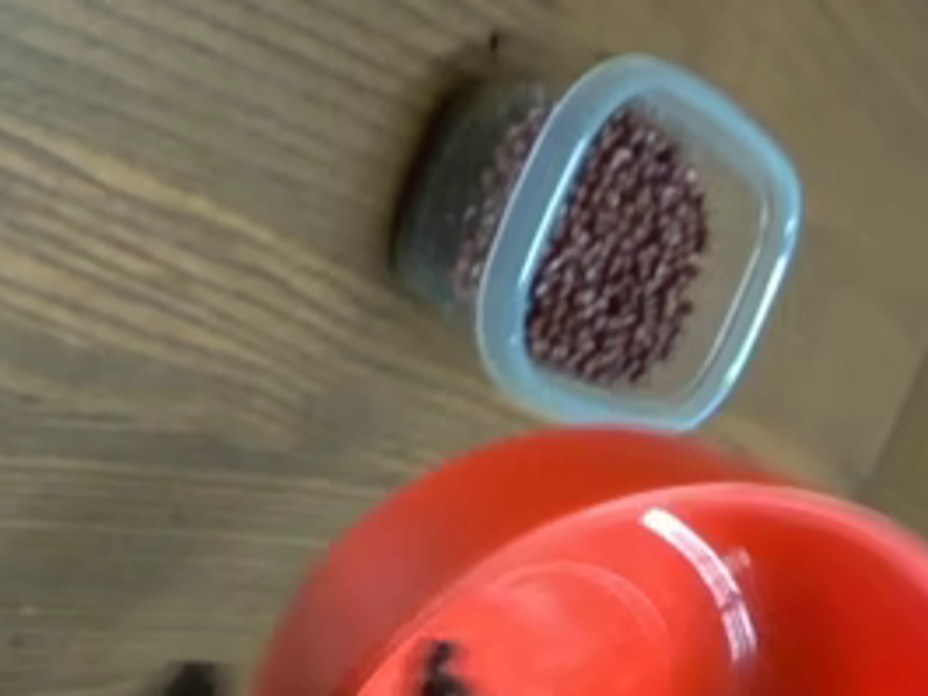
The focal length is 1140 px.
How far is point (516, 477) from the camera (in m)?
0.10
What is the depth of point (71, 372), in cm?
34.0
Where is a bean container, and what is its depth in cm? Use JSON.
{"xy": [506, 180], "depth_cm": 36.2}
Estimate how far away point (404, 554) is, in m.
0.10
